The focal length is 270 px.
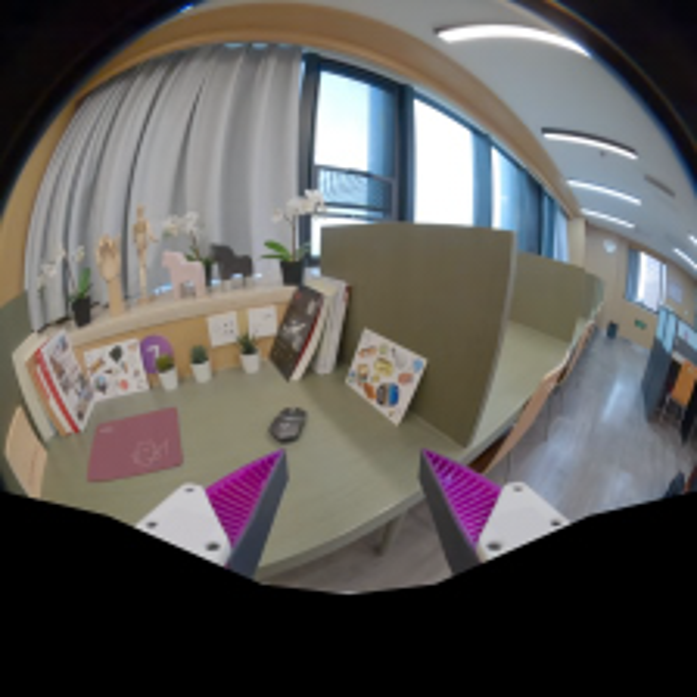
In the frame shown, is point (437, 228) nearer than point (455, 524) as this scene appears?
No

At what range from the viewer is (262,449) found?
47.4 cm

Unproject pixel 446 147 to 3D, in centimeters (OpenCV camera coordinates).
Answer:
(74.0, -151.8, 154.6)

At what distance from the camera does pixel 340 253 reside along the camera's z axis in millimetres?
703

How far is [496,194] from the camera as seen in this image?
1985 millimetres

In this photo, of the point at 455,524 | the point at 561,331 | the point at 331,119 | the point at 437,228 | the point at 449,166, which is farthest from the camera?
the point at 449,166

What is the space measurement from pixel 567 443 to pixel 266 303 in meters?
2.017

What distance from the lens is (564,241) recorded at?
9.336 feet

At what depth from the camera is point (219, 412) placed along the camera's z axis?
0.569 meters

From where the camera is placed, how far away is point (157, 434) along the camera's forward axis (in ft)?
1.523

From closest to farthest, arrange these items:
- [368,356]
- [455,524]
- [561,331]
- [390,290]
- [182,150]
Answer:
[455,524] < [390,290] < [368,356] < [182,150] < [561,331]

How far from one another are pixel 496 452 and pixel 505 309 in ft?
1.956

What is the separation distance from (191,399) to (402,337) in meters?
0.541

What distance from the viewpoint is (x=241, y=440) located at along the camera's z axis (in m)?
0.491

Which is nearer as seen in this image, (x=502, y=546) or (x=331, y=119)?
(x=502, y=546)

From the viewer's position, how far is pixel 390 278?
564mm

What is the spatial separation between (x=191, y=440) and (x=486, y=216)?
249.0 centimetres

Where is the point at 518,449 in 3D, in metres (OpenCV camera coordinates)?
(1.055, 0.637, 1.371)

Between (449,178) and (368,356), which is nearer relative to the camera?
(368,356)

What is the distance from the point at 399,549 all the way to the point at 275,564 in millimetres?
927

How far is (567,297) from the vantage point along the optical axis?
3.016ft

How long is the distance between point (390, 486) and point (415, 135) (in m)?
1.845

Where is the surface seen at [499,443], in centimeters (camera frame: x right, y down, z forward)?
(48.4, 30.8, 74.1)
